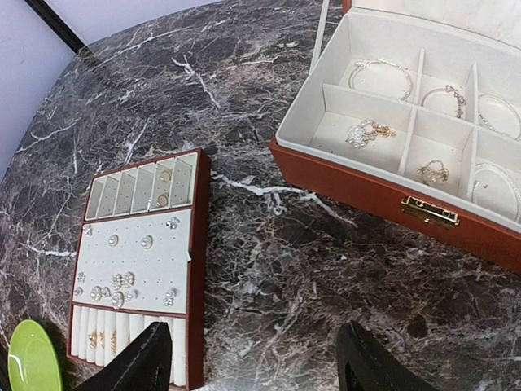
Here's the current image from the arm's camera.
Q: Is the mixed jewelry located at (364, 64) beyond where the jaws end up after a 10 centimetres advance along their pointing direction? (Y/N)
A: Y.
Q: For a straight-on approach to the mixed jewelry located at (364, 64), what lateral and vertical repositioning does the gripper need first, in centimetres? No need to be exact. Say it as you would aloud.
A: Right twelve centimetres; up ten centimetres.
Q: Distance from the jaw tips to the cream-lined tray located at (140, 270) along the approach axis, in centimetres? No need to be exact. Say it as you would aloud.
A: Eleven centimetres.
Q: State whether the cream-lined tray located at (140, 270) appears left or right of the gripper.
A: Left.
